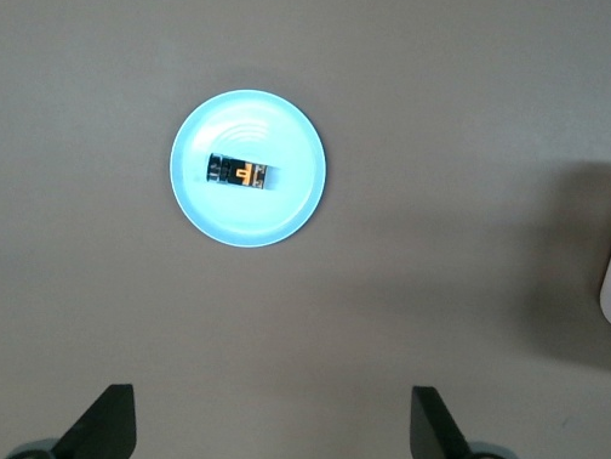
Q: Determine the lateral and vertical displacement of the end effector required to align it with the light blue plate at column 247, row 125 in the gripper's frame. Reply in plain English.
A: The in-plane displacement from the gripper axis to the light blue plate at column 247, row 125 amounts to 5.5 cm to the left and 15.7 cm up.
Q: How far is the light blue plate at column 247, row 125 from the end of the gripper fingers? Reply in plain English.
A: The distance from the fingertips to the light blue plate is 44.7 cm.
